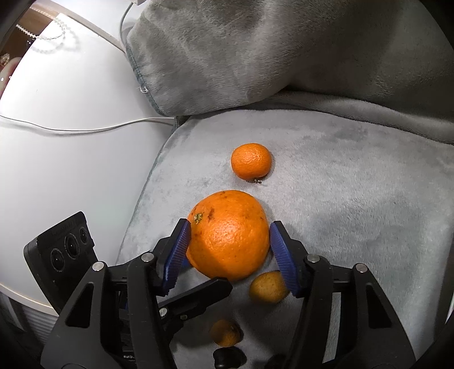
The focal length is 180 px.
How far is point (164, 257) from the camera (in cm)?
7.5
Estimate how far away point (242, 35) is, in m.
0.11
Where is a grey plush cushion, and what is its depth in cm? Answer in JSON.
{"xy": [354, 184], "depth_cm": 10.7}
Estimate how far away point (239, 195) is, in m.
0.13
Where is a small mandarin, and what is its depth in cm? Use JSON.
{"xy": [251, 161], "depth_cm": 14.6}
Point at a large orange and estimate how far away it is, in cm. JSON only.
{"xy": [229, 236], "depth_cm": 10.4}
